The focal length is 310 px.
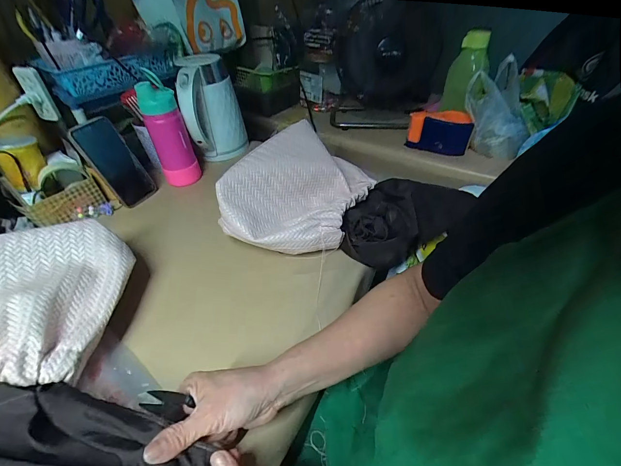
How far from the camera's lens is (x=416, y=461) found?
0.200 meters

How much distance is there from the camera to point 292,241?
465 millimetres

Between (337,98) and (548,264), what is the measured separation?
3.252ft

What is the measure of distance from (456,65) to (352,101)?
0.320 metres

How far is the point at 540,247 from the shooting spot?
0.654 feet

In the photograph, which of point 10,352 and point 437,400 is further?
point 10,352

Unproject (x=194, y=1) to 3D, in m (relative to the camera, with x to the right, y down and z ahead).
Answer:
(-0.276, -0.553, 0.735)

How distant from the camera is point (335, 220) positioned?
47.6 centimetres

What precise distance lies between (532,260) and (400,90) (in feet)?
2.824

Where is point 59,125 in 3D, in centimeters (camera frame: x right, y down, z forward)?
(-53.2, -22.8, 65.2)

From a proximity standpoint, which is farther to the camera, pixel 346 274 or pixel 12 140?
pixel 12 140

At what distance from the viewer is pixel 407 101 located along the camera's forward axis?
986 millimetres

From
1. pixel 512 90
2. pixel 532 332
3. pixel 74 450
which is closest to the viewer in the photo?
pixel 532 332

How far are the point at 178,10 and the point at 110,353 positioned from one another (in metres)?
0.726

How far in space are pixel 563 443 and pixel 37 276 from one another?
535 mm

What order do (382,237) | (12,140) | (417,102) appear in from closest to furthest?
(382,237) < (12,140) < (417,102)

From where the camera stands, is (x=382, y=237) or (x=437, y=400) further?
(x=382, y=237)

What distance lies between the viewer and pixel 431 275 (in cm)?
32.1

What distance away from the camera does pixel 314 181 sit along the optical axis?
0.548 meters

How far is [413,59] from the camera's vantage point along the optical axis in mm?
858

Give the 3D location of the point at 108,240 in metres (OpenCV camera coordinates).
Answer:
(-0.293, 0.010, 0.446)

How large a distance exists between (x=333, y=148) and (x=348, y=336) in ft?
2.077

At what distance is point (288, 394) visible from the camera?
0.301 meters
